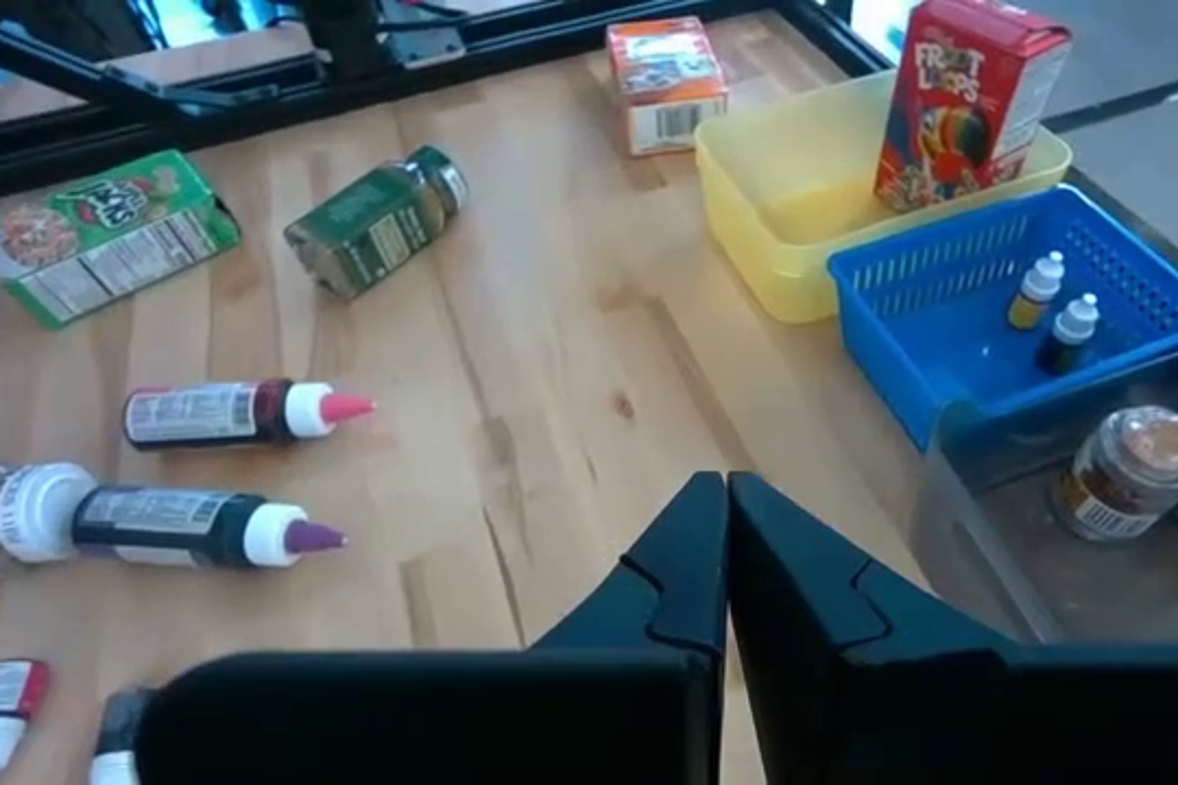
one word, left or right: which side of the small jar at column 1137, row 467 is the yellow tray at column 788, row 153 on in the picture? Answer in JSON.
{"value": "left"}

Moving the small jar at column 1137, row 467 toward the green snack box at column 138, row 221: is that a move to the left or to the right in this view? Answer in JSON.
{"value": "left"}

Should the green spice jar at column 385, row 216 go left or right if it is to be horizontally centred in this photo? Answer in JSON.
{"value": "right"}

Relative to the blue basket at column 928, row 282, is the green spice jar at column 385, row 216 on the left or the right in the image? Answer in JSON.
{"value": "left"}

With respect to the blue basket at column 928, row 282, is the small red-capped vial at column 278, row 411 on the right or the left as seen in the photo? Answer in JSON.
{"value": "left"}

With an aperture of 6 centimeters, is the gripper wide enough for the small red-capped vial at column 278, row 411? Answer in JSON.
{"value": true}

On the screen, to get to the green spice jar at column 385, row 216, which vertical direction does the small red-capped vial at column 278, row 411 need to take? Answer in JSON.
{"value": "up"}

